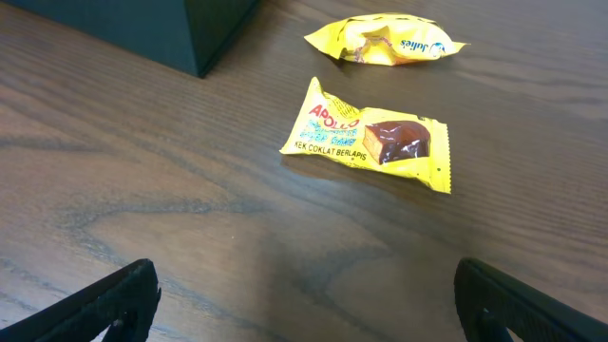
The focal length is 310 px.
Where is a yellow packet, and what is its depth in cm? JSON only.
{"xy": [387, 142], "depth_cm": 19.5}
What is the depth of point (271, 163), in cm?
20.4
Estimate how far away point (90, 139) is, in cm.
19.4
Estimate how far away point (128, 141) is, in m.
0.197
